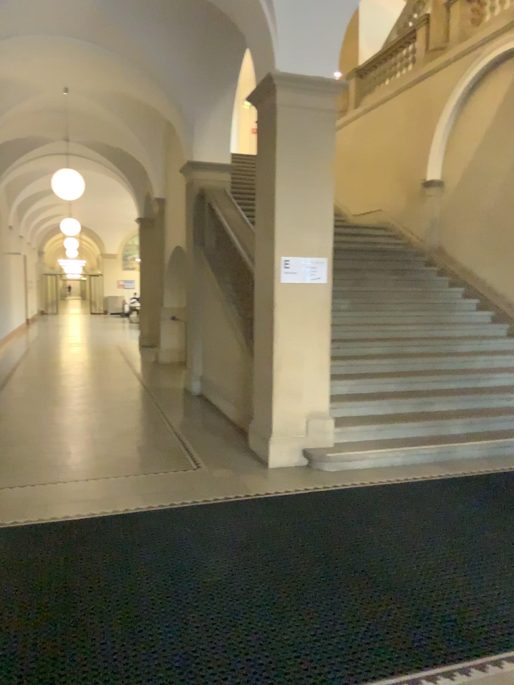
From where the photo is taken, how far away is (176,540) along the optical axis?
345 centimetres

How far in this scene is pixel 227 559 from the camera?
3225mm

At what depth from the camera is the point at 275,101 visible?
4664 millimetres

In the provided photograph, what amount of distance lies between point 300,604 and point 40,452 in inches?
116

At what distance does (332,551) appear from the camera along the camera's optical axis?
3.34 meters

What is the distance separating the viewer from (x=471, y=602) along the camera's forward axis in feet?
9.29

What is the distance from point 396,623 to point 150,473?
2470 mm

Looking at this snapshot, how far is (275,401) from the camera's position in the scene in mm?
4863

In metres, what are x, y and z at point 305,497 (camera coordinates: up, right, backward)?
(-1.20, 0.36, -4.17)

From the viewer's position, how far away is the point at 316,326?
4.92m

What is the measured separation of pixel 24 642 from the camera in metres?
2.47

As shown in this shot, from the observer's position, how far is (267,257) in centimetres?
488

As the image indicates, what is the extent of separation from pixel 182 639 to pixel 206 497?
166cm

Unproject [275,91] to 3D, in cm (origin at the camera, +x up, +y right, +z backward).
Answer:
(200, 16, -464)

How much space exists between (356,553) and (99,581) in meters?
1.45

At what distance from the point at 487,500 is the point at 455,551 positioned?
38.7 inches

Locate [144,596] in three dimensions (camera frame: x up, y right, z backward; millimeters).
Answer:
(-1311, -558, -2830)
